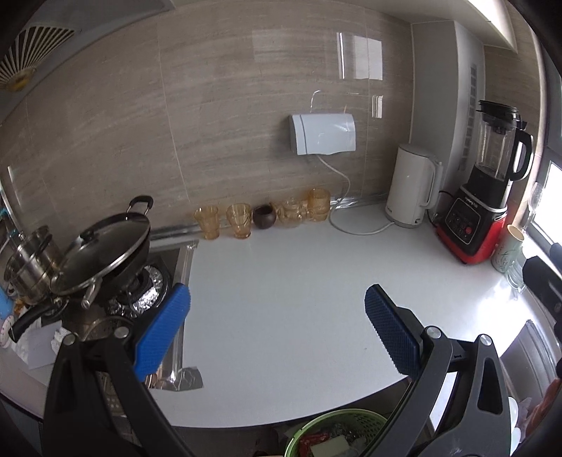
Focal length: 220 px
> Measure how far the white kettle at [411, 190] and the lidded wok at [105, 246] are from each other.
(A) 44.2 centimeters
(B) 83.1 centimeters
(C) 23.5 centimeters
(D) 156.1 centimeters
(B) 83.1 centimeters
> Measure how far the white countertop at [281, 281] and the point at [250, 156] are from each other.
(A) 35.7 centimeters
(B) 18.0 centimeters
(A) 35.7 centimeters
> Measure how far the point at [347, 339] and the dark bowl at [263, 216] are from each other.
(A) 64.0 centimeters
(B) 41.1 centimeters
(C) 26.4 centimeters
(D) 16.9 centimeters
(B) 41.1 centimeters
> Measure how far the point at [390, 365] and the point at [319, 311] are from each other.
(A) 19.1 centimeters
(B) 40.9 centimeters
(A) 19.1 centimeters
